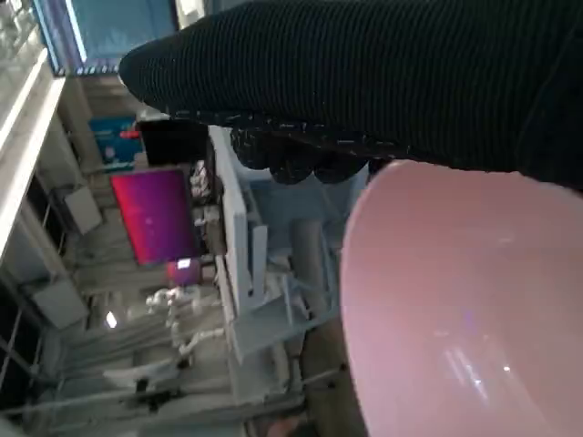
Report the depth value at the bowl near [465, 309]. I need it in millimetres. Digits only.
218
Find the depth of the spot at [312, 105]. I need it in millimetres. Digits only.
64
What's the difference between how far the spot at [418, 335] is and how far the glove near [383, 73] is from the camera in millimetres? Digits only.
174
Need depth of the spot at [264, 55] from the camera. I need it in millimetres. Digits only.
65
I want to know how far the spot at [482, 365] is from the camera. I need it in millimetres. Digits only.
214
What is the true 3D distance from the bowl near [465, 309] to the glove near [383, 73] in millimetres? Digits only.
200
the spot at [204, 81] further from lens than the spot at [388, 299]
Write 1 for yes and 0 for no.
0
